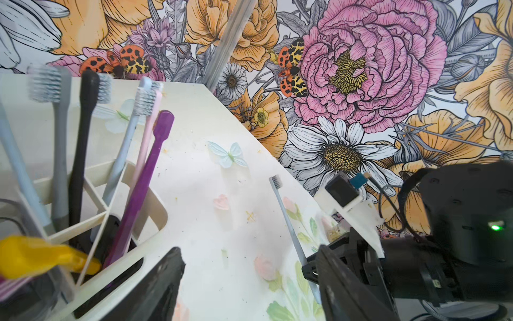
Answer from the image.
Q: how far is the toothbrush holder near (x=155, y=200) off the gripper centerline, left or right in inches?
A: left: 3.5 in
Q: Along the approach axis only, how far from the fingertips to the toothbrush holder near (x=155, y=200) in inches?
A: 2.8 in
